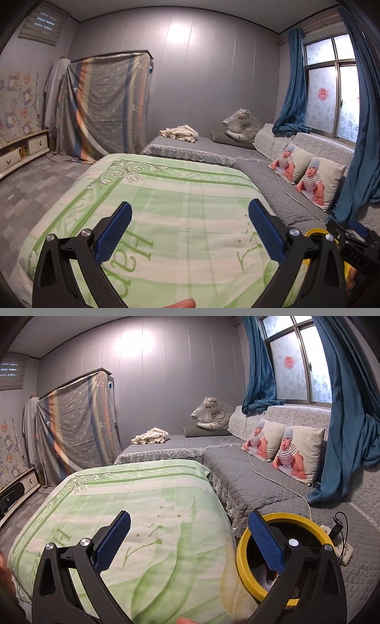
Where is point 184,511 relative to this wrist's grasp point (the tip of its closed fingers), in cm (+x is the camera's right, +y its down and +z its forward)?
(-1.6, 7.2, 23.5)

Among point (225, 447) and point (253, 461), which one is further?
point (225, 447)

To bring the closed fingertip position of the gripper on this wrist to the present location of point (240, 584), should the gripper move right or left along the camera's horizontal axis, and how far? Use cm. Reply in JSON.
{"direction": "right", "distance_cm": 8.6}

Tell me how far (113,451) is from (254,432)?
70.87 inches

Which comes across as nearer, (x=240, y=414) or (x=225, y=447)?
(x=225, y=447)

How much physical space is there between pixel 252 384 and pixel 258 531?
194.4 centimetres

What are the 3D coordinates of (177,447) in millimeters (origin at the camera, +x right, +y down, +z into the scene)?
(-140, -240, 1561)

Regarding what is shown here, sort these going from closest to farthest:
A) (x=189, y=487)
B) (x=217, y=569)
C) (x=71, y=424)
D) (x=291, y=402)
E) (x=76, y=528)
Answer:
(x=217, y=569), (x=76, y=528), (x=189, y=487), (x=291, y=402), (x=71, y=424)

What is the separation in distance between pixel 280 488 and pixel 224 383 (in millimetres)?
2166

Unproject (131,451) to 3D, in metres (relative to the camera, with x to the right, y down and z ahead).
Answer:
(-0.652, -0.206, 1.527)

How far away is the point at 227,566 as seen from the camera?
8.59 inches

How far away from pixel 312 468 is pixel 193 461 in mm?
743

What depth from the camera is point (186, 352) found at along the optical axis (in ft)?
6.091

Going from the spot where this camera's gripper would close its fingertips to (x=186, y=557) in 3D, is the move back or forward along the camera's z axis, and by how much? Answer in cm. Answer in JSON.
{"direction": "forward", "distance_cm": 10.7}

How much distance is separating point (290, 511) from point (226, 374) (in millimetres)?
2434

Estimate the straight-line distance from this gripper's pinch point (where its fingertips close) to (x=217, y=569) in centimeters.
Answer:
16.6

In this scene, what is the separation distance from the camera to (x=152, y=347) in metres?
1.743

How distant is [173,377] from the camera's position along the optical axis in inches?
79.20

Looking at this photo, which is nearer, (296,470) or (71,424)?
(296,470)

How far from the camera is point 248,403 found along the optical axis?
5.254ft

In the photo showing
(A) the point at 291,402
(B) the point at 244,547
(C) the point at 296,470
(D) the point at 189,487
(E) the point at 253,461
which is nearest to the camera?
(B) the point at 244,547

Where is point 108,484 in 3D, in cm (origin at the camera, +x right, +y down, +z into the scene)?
(-33.9, 6.0, 53.9)

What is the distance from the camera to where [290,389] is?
1334 mm

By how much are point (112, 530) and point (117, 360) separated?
9.159ft

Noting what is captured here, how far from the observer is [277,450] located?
1.035 metres

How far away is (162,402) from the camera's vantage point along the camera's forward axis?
2.144 meters

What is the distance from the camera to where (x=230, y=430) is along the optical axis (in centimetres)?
214.6
